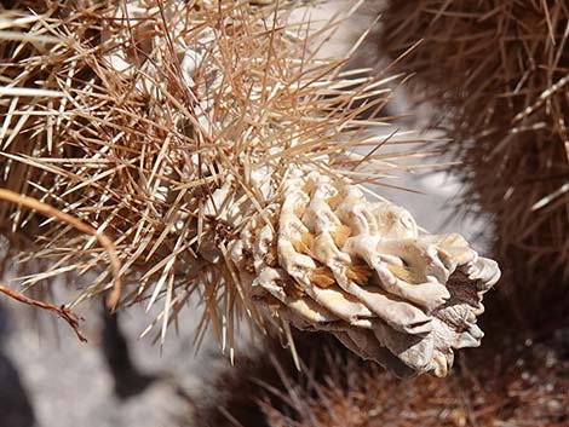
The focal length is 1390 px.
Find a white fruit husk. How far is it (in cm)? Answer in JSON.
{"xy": [363, 275], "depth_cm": 30.7}
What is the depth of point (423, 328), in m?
0.30
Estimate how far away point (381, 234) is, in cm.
31.6
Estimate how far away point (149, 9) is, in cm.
34.8
